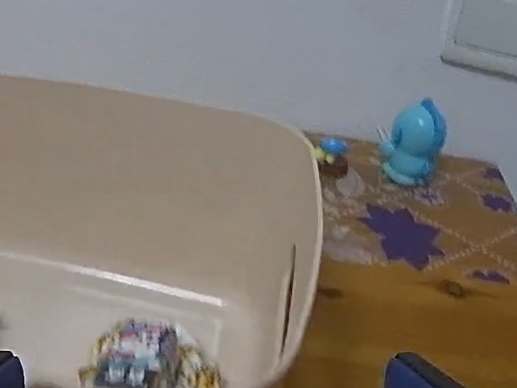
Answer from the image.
The straight-line distance between the blue figurine @ x=421, y=128 and the beige plastic bin @ x=60, y=205 is 11 inches.
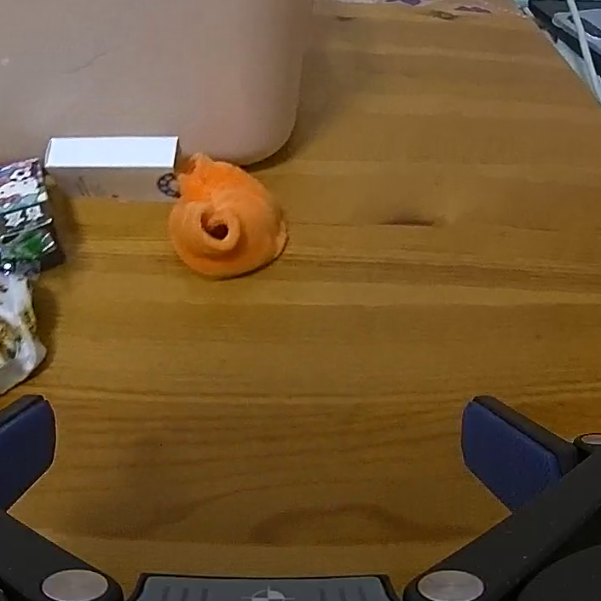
The straight-line distance between the orange cloth @ x=226, y=227 and the beige bin @ x=112, y=3 is 4 inches.
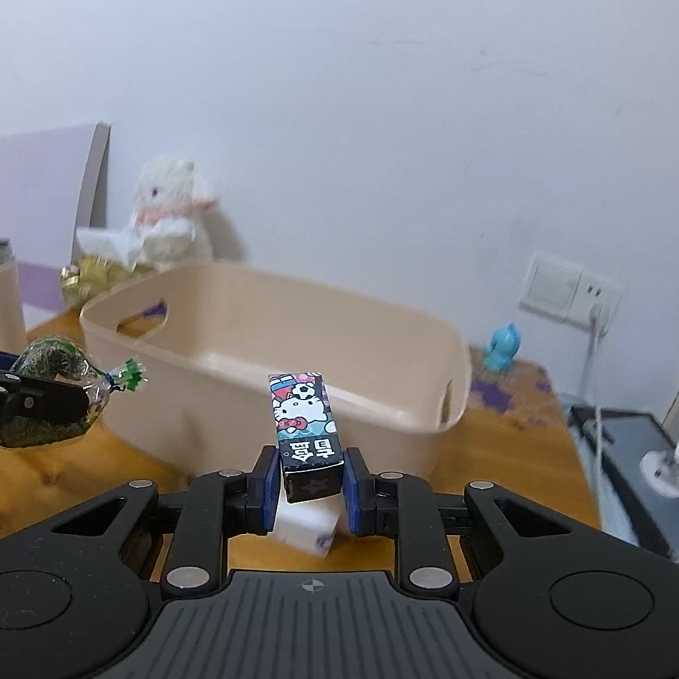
The straight-line distance between the small cartoon-printed box @ x=310, y=447 and the blue figurine @ x=502, y=347 is 20 inches.
